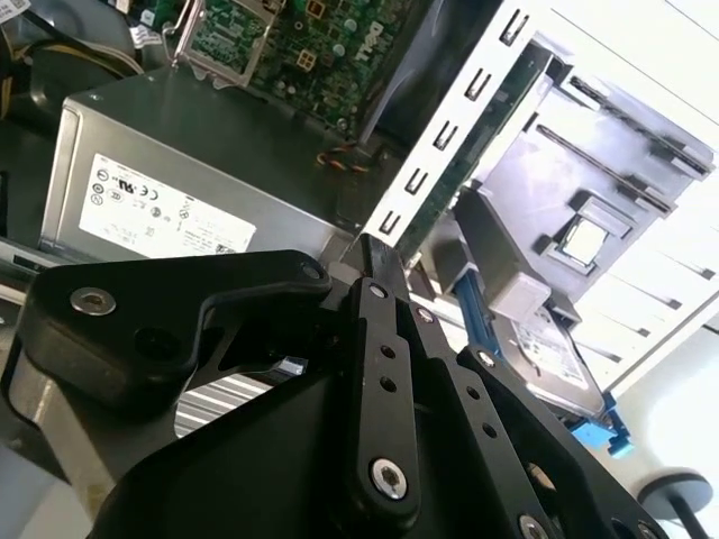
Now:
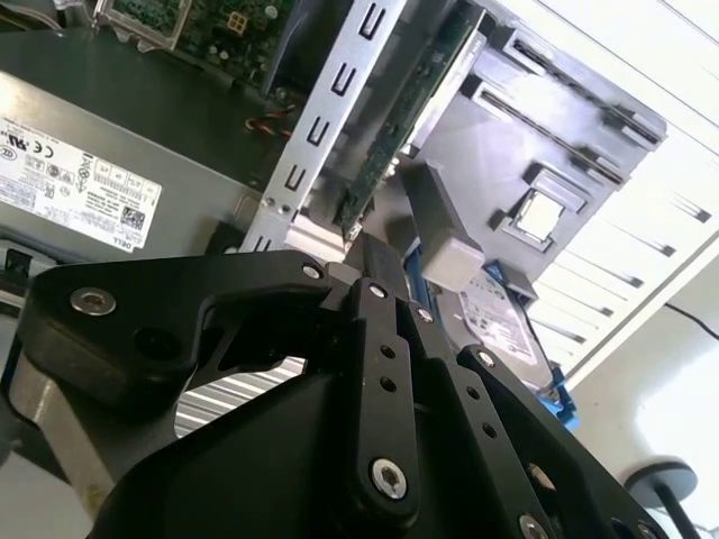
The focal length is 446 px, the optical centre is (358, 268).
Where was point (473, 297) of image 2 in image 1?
[524, 321]
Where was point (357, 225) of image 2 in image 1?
[418, 254]
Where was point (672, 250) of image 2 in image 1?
[711, 274]
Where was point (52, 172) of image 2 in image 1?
[154, 213]
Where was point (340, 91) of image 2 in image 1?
[441, 146]
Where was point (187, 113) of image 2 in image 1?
[269, 152]
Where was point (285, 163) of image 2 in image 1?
[382, 209]
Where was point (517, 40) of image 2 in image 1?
[574, 77]
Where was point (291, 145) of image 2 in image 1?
[389, 193]
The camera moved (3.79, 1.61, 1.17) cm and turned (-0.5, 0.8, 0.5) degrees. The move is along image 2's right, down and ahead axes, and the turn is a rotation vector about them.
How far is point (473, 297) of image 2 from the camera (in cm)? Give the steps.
In image 1: (524, 321)
Lens distortion: small
With the camera's turn undone = (524, 321) rotated by (0.5, -0.8, -0.5) degrees = (517, 315)
Disparity in x = 517 - 473 = 44 px
Pixels from centre = 517 - 358 = 159 px
Depth = (focal length × move right - pixels from centre × move ahead) / disparity = (446 × 3.79 - 159 × 1.17) / 44 = (1690.34 - 186.03) / 44 = 1504.31 / 44 = 34.2 cm
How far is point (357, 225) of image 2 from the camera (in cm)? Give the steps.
In image 1: (418, 254)
Lens distortion: small
With the camera's turn undone = (418, 254) rotated by (0.5, -0.8, -0.5) degrees = (412, 250)
Disparity in x = 412 - 357 = 55 px
Pixels from centre = 412 - 358 = 54 px
Depth = (focal length × move right - pixels from centre × move ahead) / disparity = (446 × 3.79 - 54 × 1.17) / 55 = (1690.34 - 63.18) / 55 = 1627.16 / 55 = 29.6 cm
